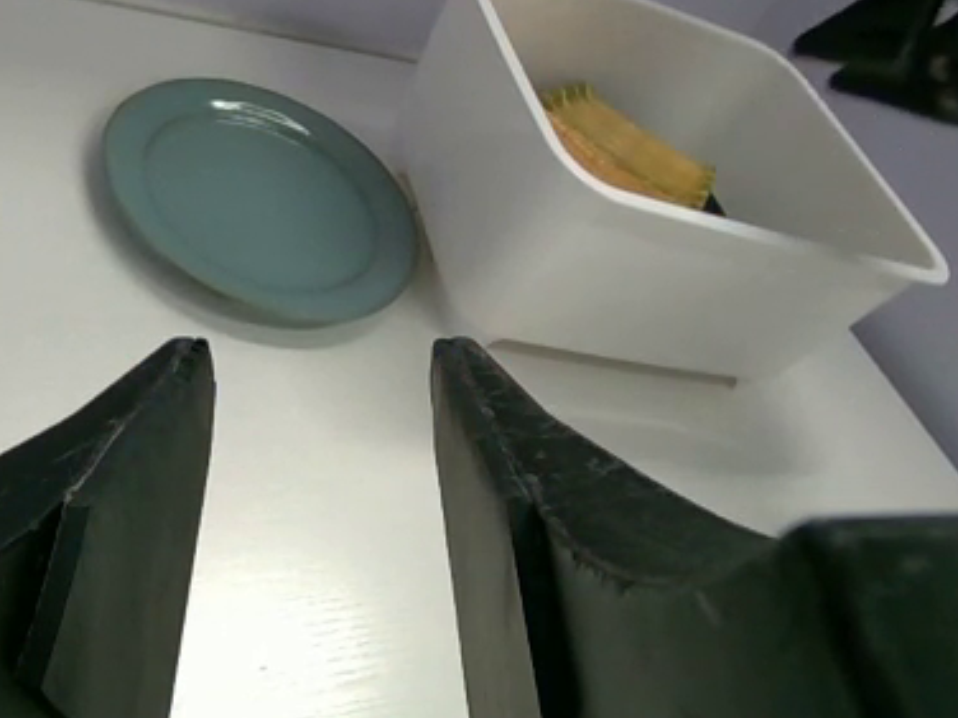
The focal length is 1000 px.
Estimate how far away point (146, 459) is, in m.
0.104
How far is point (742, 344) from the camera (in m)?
0.687
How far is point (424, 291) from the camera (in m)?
0.678
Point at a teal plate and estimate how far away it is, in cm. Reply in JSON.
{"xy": [243, 187], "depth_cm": 66.1}
